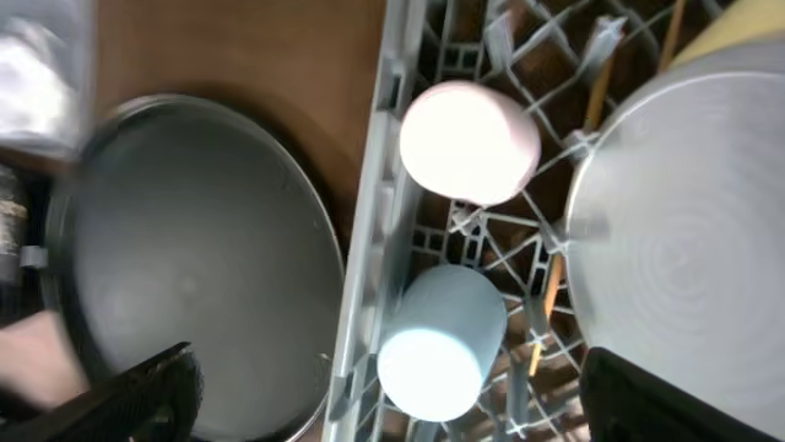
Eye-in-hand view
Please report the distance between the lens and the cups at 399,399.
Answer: Approximately 21 cm.
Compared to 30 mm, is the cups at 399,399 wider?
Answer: yes
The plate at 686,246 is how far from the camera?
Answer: Roughly 17 cm from the viewpoint.
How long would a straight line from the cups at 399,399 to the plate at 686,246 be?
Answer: I'd say 16 cm.
